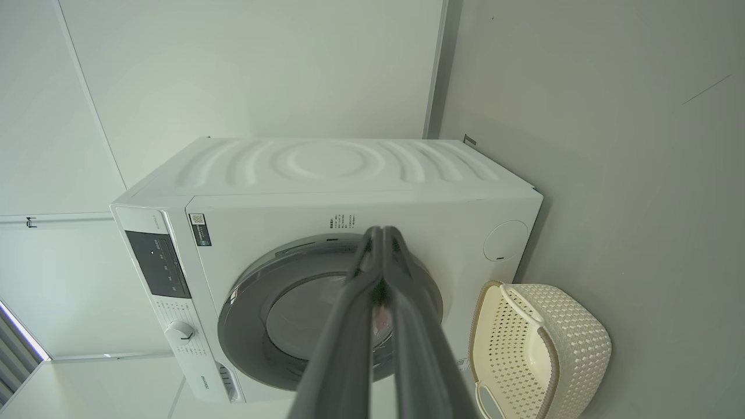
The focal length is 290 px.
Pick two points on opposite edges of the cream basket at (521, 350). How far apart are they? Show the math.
Actual size: about 26.7 cm
Endpoints: (470, 350), (610, 350)
Size in pixels = 610 - 470 = 140 px
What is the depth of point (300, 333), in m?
0.62
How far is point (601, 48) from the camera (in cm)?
47.6
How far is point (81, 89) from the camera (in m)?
0.76
